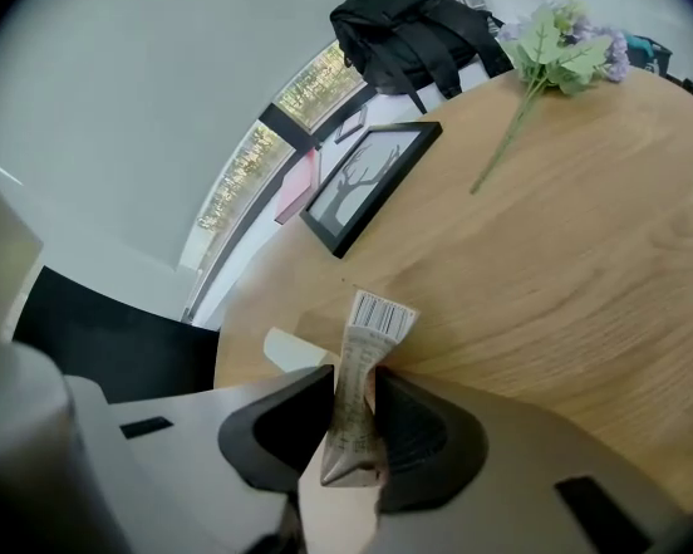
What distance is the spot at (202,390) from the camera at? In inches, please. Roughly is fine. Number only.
17
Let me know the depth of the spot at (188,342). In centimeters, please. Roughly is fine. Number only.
48
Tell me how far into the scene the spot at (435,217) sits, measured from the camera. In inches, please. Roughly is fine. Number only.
6
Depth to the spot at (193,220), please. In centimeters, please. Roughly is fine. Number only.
64
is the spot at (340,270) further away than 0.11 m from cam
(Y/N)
Y
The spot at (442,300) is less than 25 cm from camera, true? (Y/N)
Y
